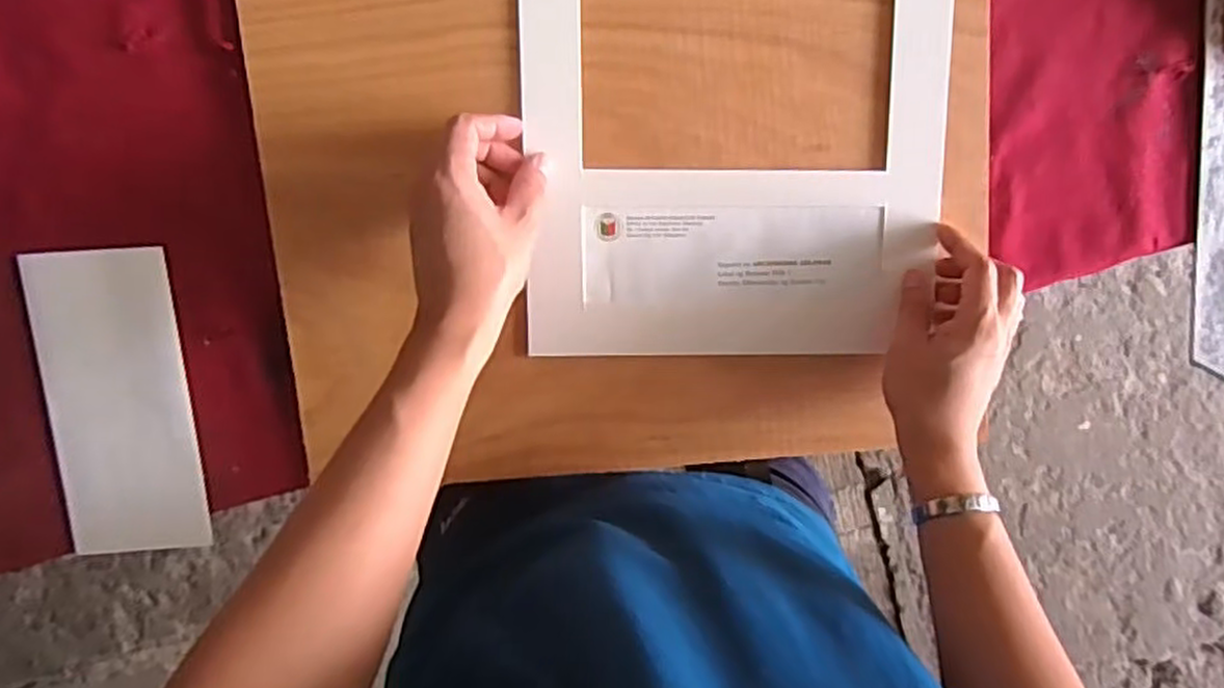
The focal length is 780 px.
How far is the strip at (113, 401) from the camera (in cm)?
53.0
